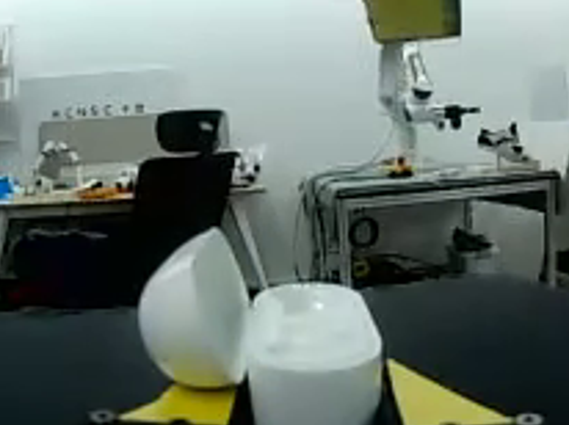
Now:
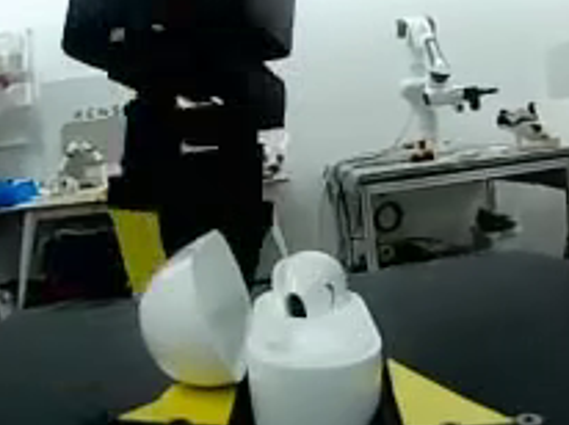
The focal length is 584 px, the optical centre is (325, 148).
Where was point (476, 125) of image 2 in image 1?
[456, 144]
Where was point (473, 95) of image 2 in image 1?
[455, 113]
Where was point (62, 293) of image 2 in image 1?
[28, 295]
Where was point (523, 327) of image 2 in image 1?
[513, 357]
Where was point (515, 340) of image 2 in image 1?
[506, 372]
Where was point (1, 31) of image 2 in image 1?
out of view
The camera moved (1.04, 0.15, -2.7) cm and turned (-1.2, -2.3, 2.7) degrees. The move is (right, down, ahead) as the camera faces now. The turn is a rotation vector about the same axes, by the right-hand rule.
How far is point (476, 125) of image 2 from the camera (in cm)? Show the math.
Match in image 1: (456, 144)
Lens distortion: small
Without the rotation = (456, 144) rotated by (1.2, 2.3, -2.7) degrees = (480, 125)
Shift in x = 480 - 476 = 4 px, too small to triangulate
Depth by eye ≈ 290.7 cm
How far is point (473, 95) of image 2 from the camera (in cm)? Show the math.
Match in image 1: (455, 113)
Lens distortion: small
Without the rotation = (455, 113) rotated by (1.2, 2.3, -2.7) degrees = (478, 94)
Shift in x = 478 - 473 = 5 px, too small to triangulate
Depth by eye ≈ 262.6 cm
